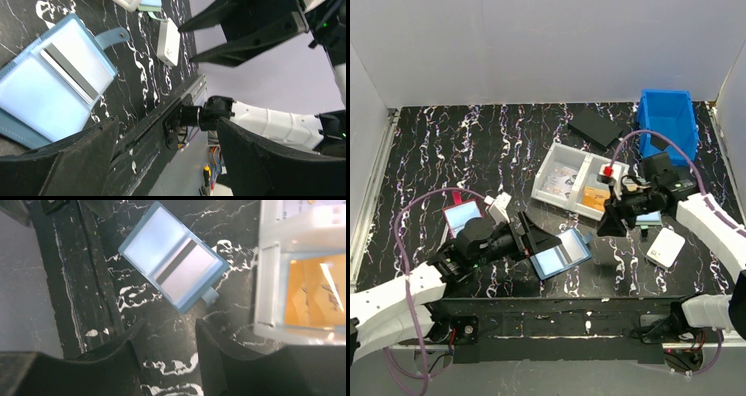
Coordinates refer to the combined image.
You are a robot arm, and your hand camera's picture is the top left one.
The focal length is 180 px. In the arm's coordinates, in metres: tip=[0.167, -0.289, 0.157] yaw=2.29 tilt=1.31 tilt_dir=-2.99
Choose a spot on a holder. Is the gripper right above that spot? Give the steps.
Holder: pixel (48, 90)
Where the gripper would land: (68, 117)
Error right in the image: about -0.023 m
Error up in the image: about 0.030 m
Image right, in the arm's axes = (cos(yaw), sin(yaw)) = (cos(2.29), sin(2.29)) = (-0.659, 0.752)
Image up, in the arm's axes = (-sin(yaw), cos(yaw)) = (-0.752, -0.659)
Move = error right * image right + error up * image up = -0.023 * (-0.659, 0.752) + 0.030 * (-0.752, -0.659) = (-0.007, -0.037) m
New position = tip + move = (0.167, -0.289) + (-0.007, -0.037) = (0.160, -0.326) m
Length of the move = sqrt((-0.007)^2 + (-0.037)^2) = 0.038 m
Lined up (within 0.02 m)? 0.038 >= 0.02, so no
